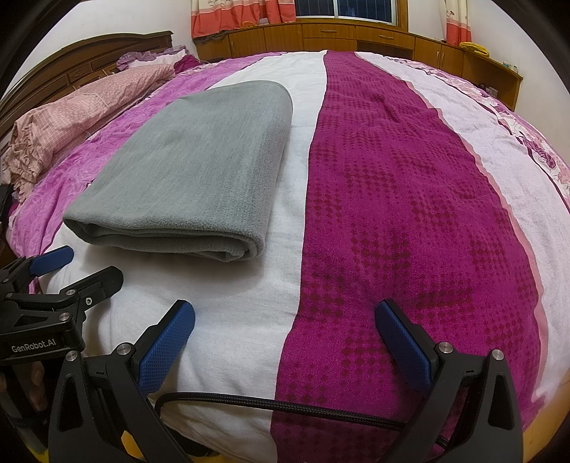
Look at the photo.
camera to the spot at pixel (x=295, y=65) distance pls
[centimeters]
Around 51.7 cm
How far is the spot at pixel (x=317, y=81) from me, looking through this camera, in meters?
Around 0.341 m
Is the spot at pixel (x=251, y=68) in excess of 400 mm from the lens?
Yes
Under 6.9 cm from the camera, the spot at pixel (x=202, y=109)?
No
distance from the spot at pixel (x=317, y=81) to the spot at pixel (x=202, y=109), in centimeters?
Around 28.5 cm
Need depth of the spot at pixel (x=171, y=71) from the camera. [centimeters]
Around 72.6 cm
